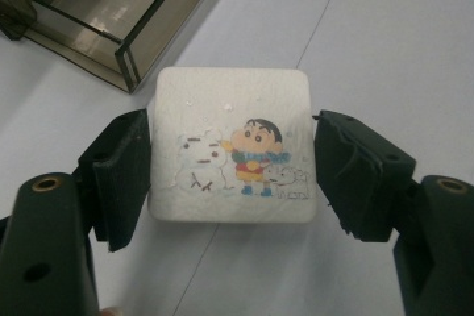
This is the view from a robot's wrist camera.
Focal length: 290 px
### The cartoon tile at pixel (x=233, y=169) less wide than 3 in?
Yes

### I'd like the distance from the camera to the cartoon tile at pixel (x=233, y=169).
It's roughly 8.9 cm from the lens.

